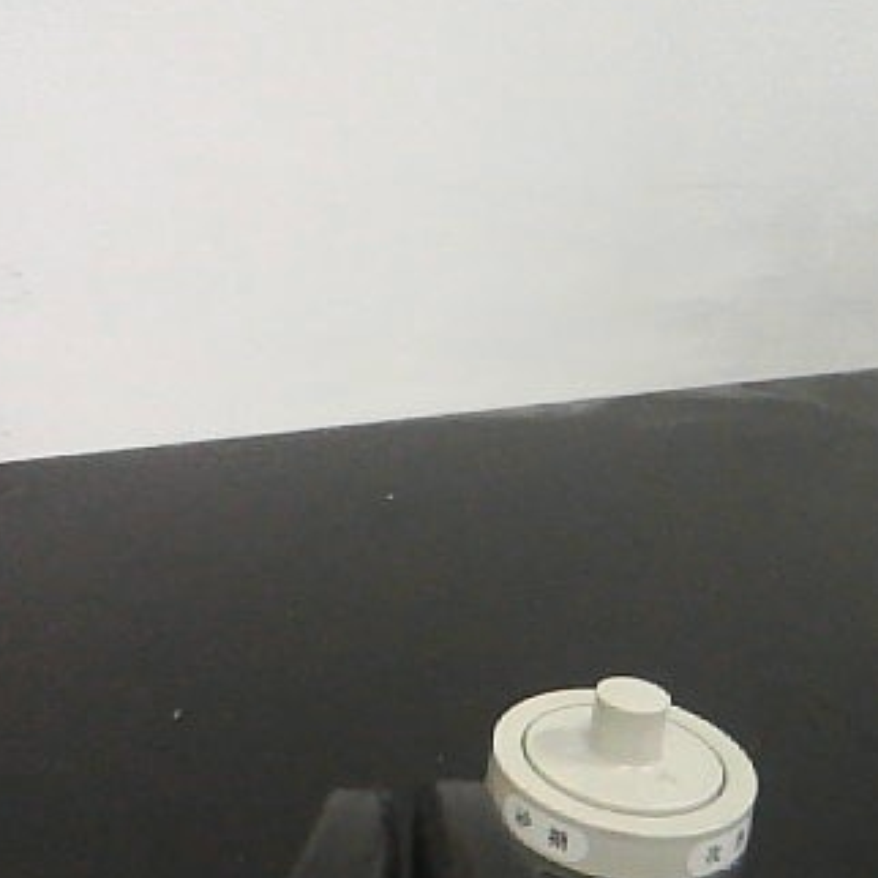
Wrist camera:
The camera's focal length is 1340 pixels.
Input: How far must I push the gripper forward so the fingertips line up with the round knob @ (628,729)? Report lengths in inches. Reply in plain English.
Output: Along the gripper's pointing direction, the round knob @ (628,729) lies ahead of the fingertips by 9.3 inches.
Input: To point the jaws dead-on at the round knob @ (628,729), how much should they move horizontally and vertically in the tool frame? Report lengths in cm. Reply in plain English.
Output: The alignment correction needed for the round knob @ (628,729) in gripper coordinates is 6.8 centimetres to the right and 12.0 centimetres down.
